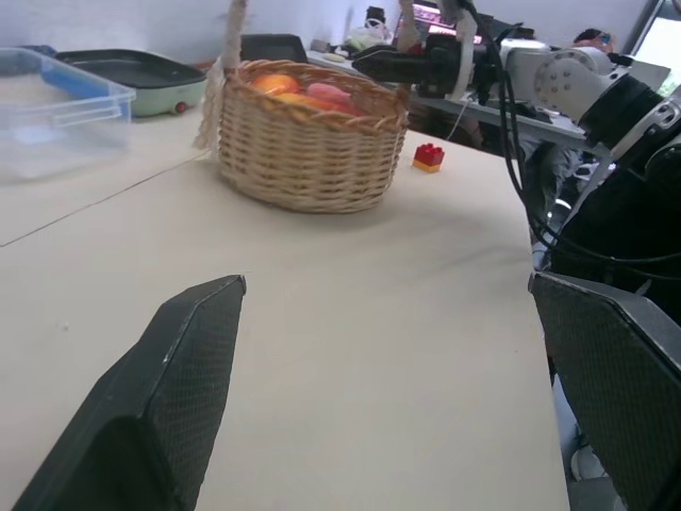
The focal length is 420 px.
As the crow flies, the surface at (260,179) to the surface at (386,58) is 0.169 m.
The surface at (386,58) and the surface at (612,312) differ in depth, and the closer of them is the surface at (612,312).
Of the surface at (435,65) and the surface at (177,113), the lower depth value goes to the surface at (435,65).
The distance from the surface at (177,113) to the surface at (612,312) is 0.614 m.
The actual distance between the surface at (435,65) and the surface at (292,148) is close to 0.162 m.
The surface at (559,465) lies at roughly 0.242 m from the camera.
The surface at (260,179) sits 0.397 m from the camera.
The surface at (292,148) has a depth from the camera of 0.375 m.
